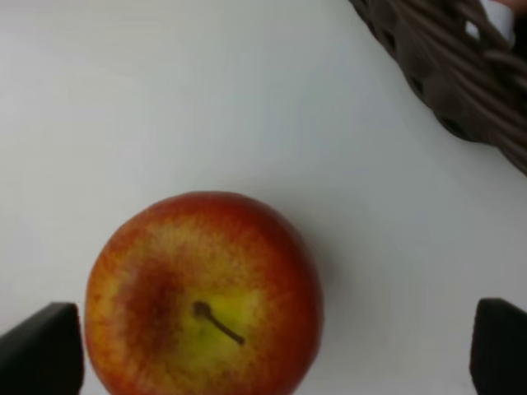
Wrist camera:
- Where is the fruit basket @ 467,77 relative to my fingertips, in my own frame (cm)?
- 4.2cm right, 5.6cm up and 1.8cm forward
